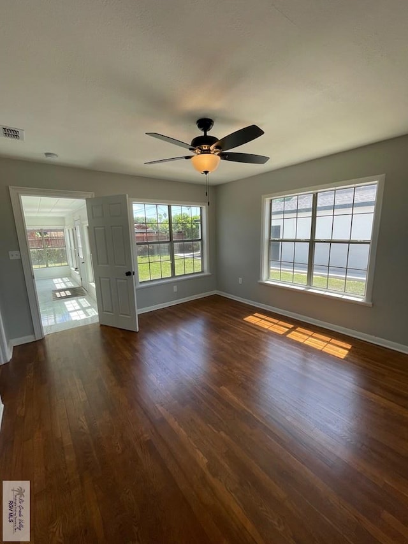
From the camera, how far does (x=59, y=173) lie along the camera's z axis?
3248 millimetres

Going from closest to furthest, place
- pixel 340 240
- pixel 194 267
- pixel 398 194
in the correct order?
pixel 398 194
pixel 340 240
pixel 194 267

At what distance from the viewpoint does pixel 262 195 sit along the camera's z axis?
406 centimetres

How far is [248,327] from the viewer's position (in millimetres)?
3553

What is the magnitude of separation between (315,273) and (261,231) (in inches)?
49.1

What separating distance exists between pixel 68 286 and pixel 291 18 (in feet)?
24.6

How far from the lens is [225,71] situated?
143cm

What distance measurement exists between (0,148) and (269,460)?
407 centimetres

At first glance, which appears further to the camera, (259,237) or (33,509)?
(259,237)

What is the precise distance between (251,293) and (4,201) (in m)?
4.24

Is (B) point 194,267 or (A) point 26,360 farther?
(B) point 194,267

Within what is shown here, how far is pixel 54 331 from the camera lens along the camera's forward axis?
11.8ft

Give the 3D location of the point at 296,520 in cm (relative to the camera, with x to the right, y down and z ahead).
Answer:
(50, 134, 118)

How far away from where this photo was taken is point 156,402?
2.04 metres

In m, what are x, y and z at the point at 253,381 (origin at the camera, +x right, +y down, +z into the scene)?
(0.52, 1.14, 2.29)

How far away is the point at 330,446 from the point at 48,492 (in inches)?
74.0

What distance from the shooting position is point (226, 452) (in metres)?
1.56

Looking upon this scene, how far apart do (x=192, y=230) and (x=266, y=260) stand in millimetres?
1792

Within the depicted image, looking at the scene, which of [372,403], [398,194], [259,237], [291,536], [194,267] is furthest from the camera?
[194,267]

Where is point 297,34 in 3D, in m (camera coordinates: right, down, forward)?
(0.50, -1.28, 1.18)

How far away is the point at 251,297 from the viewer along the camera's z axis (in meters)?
4.59

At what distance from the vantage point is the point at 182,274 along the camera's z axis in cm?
496

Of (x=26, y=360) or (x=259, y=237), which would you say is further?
(x=259, y=237)
